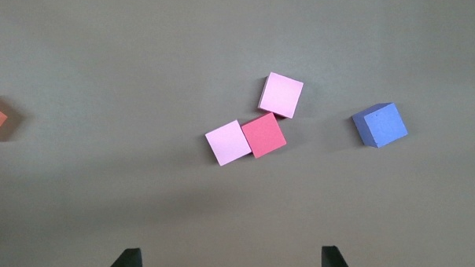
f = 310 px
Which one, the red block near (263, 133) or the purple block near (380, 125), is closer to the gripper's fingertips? red block
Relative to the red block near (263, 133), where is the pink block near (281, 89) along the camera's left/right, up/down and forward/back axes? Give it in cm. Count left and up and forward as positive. (-3.1, 7.2, -0.6)
